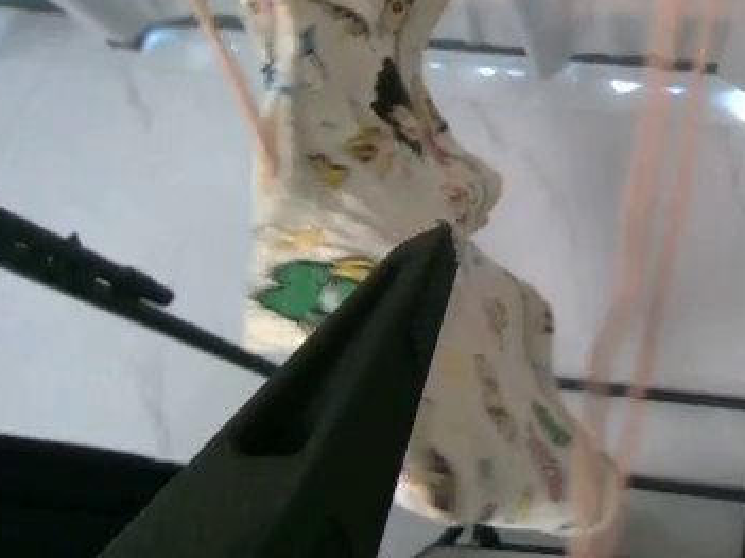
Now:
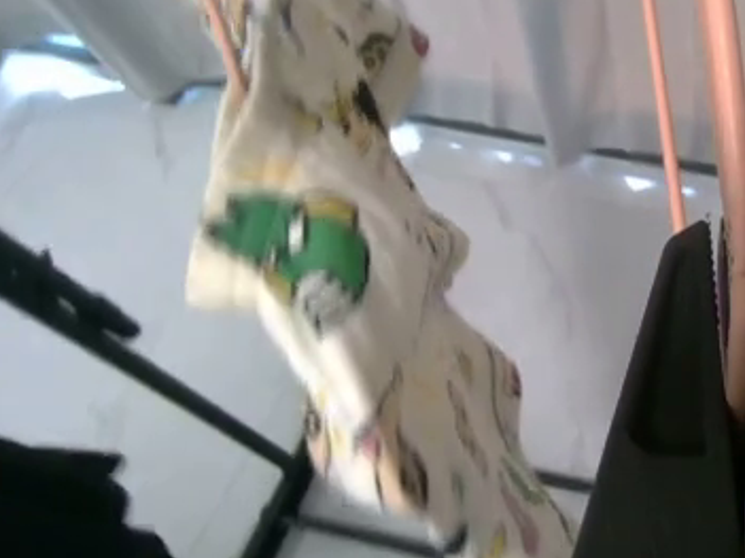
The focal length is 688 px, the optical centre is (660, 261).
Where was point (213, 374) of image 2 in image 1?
[237, 318]
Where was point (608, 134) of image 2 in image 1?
[588, 39]
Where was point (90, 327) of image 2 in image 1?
[126, 298]
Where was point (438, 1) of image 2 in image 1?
out of view
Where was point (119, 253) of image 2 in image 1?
[119, 210]
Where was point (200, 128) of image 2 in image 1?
[173, 74]
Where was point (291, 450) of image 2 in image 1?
hidden
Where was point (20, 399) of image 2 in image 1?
[59, 361]
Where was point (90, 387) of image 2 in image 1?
[122, 342]
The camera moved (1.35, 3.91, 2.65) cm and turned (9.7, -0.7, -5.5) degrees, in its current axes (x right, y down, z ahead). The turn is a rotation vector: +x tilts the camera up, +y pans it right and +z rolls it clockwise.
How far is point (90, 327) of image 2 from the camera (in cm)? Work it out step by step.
Match in image 1: (126, 298)
Lens distortion: too large to triangulate
Depth ≈ 68.2 cm
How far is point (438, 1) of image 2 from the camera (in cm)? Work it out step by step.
Match in image 1: out of view, so can't triangulate
Depth ≈ 123.6 cm
